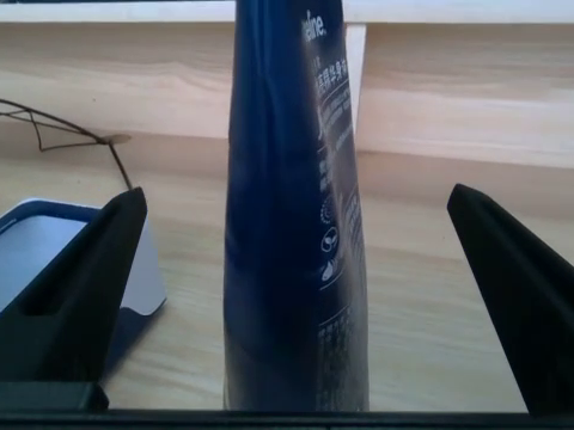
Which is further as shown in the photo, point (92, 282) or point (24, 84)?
point (24, 84)

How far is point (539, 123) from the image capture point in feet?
1.328

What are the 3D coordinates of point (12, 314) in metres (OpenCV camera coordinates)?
(-0.052, 0.019, 0.071)

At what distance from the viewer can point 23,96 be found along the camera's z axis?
1.907 ft

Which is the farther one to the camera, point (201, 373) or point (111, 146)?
point (111, 146)

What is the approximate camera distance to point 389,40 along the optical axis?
0.399 m

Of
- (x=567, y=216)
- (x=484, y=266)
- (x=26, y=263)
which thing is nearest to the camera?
(x=484, y=266)

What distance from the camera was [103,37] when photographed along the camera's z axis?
0.494 meters

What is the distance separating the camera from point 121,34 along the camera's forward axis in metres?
0.486

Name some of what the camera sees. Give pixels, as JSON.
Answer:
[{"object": "tube", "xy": [291, 239]}]

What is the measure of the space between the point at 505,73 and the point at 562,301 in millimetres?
379

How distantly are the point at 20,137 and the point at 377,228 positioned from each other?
0.523 meters

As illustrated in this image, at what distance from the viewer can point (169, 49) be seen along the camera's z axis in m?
0.482

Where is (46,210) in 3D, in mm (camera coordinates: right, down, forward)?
(-145, -3, 229)

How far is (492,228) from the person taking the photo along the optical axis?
101 mm

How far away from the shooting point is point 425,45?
39.4cm

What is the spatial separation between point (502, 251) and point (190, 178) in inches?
14.47
